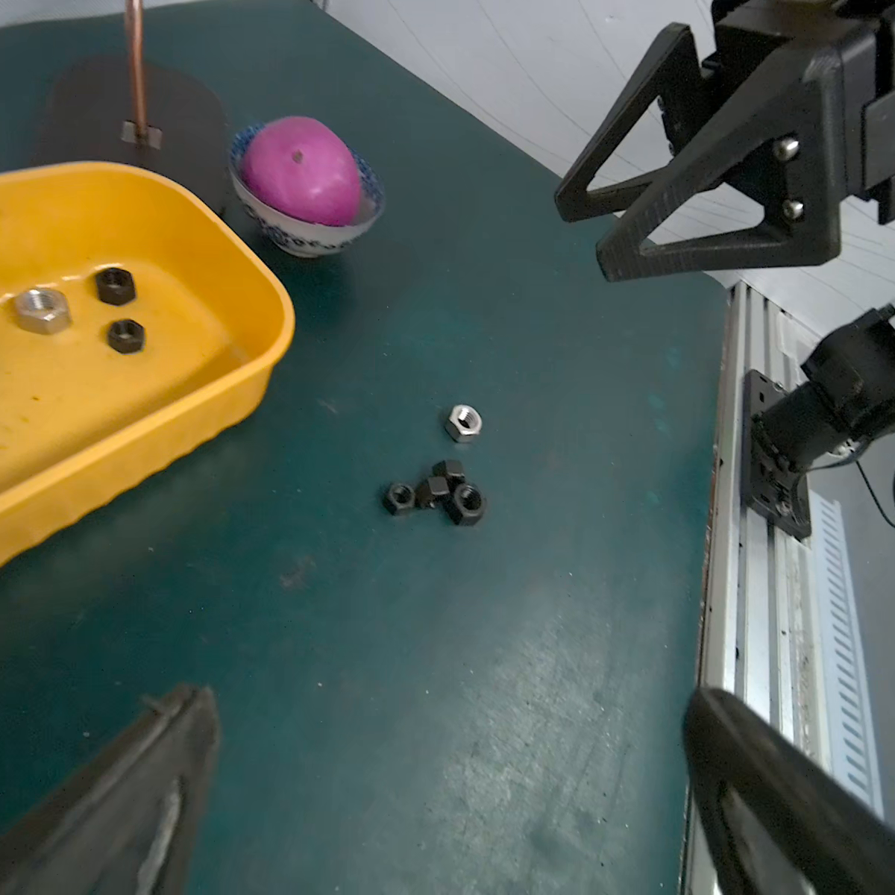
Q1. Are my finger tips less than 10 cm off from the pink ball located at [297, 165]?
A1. no

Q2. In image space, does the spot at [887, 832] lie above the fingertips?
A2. no

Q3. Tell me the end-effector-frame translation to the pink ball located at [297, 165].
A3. left: 10.4 cm, up: 8.7 cm and forward: 31.7 cm

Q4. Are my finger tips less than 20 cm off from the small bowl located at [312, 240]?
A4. no

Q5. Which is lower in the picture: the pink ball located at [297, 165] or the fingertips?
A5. the fingertips

